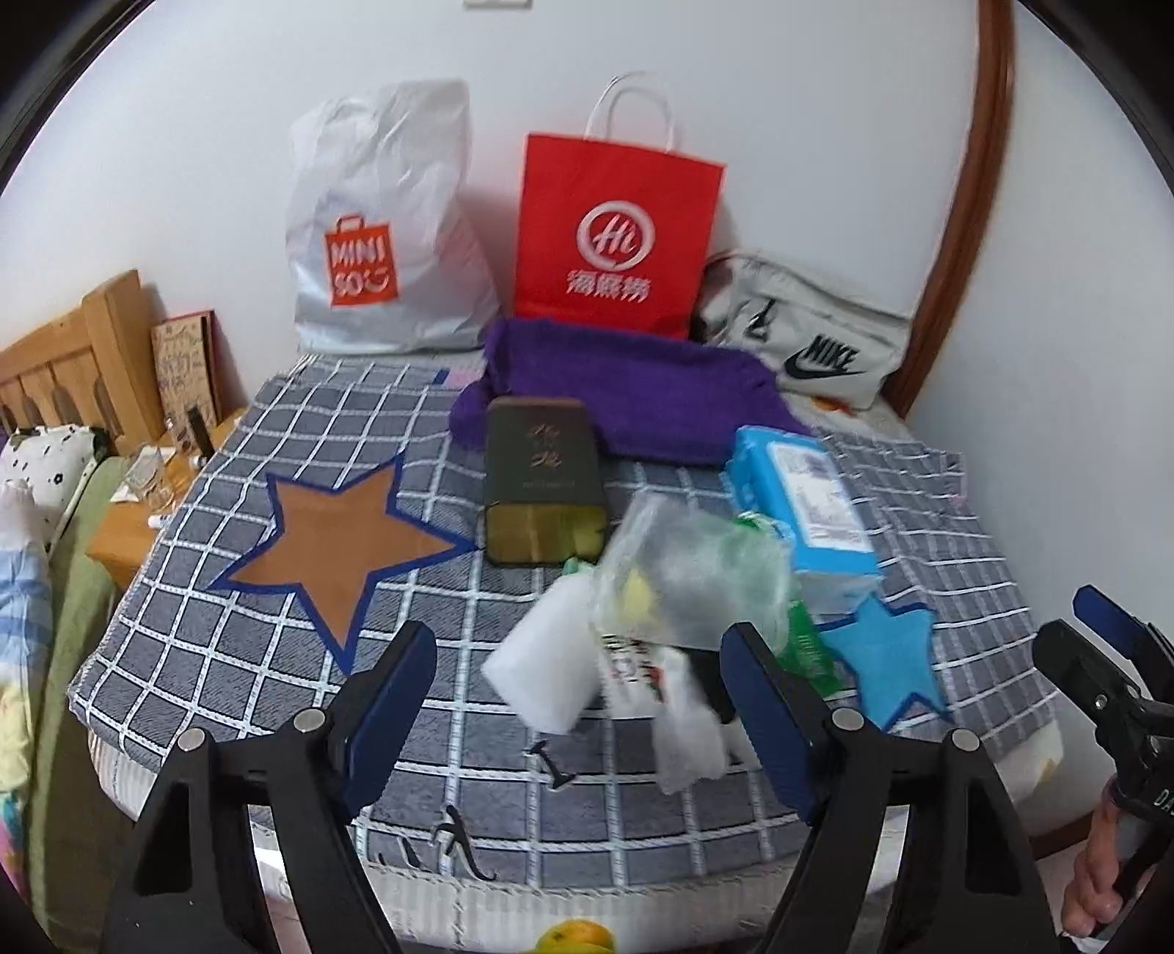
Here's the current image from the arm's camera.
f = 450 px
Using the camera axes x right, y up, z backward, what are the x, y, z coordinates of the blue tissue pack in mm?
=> [174, 8, -316]
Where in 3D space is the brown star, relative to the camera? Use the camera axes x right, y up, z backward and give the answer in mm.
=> [-177, -19, -296]
